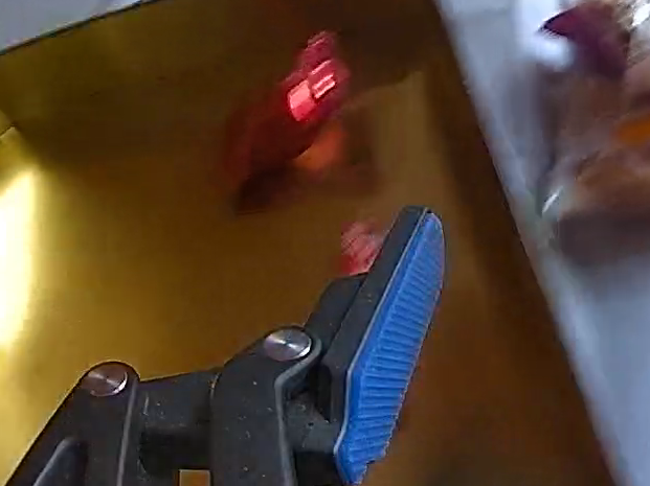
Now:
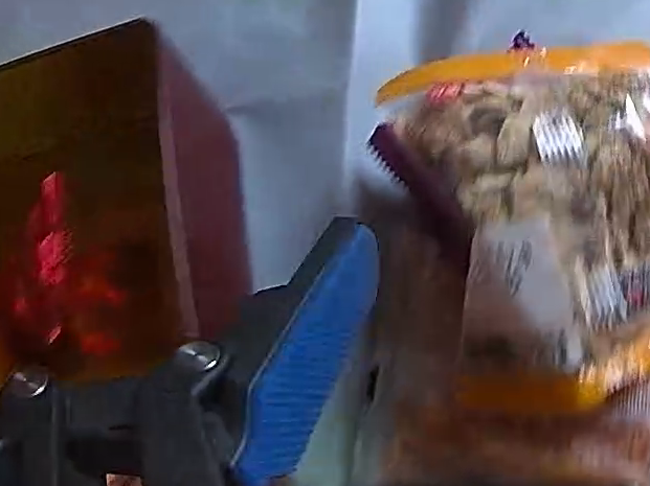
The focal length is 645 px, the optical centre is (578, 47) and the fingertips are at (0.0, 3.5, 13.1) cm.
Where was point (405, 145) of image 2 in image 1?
[581, 11]
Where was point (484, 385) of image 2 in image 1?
[638, 124]
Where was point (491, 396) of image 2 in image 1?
[641, 134]
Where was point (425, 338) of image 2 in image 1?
[593, 119]
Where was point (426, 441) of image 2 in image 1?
[599, 173]
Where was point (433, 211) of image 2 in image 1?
[596, 51]
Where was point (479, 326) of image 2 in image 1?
[639, 87]
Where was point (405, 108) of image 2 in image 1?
out of view
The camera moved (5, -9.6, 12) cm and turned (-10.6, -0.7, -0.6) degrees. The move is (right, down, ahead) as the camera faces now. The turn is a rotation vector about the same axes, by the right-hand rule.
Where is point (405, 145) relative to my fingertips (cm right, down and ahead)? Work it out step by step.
Same point in image 1: (581, 11)
Lens distortion: small
Corrected for the turn = (581, 11) rotated by (10.6, 0.7, 0.6) degrees = (590, -111)
Shift in y = -111 - 145 = -256 px
Pixels from centre = -111 - 47 = -158 px
Depth = (focal length * move down - pixels from centre * move ahead) / shift = (645 * (-9.6) - (-158) * 12) / (-256) = (-6192 - (-1896)) / (-256) = -4296 / (-256) = 16.8 cm
Right of the camera ~ -4.7 cm
Down from the camera ~ 2.7 cm
From the fingertips = (right, down, depth) - fingertips = (-4.7, 2.7, 16.8) - (0.0, 3.5, 13.1) = (-4.7, -0.8, 3.7) cm
Would closing now pinch that exact spot? no
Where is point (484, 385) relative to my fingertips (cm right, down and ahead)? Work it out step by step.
Same point in image 1: (638, 124)
Lens distortion: too large to triangulate
Estimated depth ~ 13.9 cm
Right of the camera ~ -2.3 cm
Down from the camera ~ 8.2 cm
From the fingertips = (right, down, depth) - fingertips = (-2.3, 8.2, 13.9) - (0.0, 3.5, 13.1) = (-2.3, 4.7, 0.8) cm
Would closing now pinch that exact spot? no
